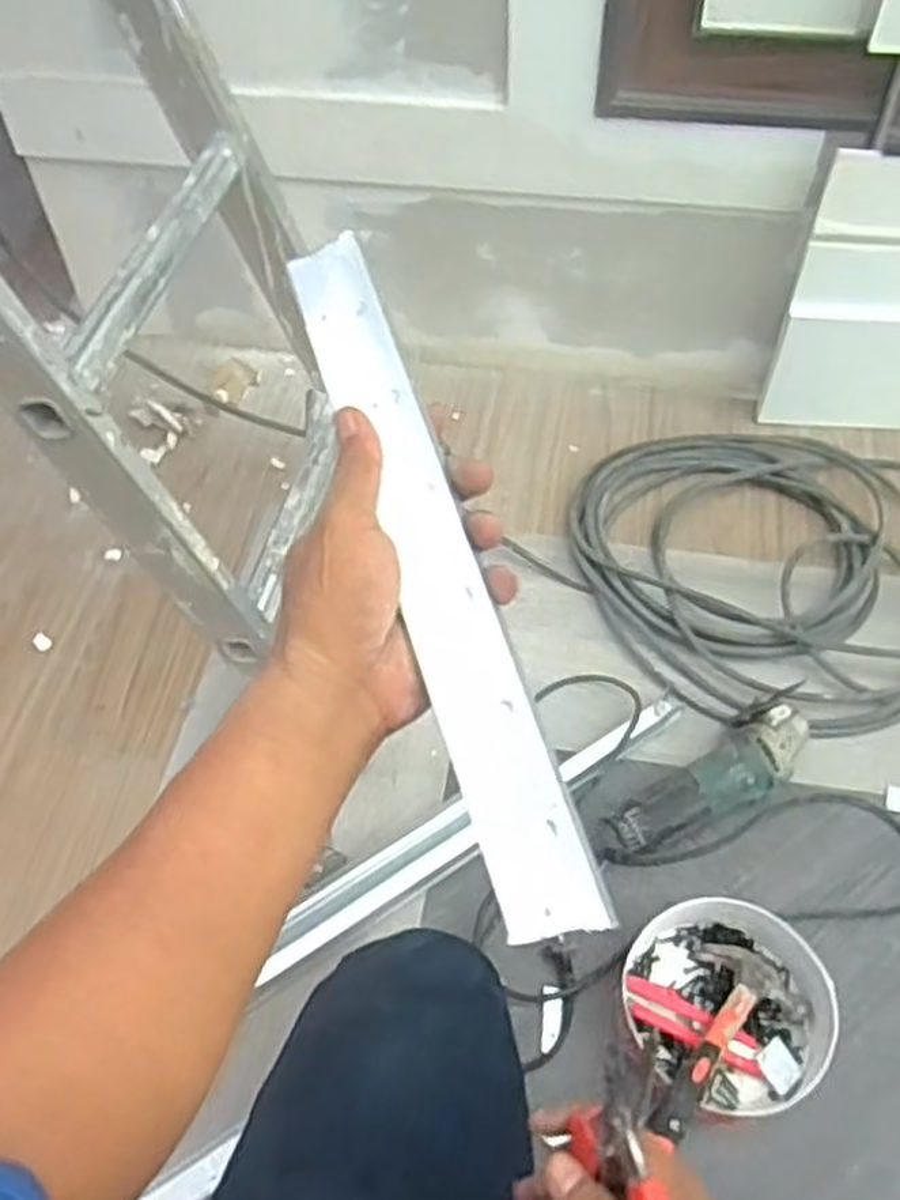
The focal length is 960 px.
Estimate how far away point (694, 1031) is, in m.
0.835
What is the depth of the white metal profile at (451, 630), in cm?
41.7
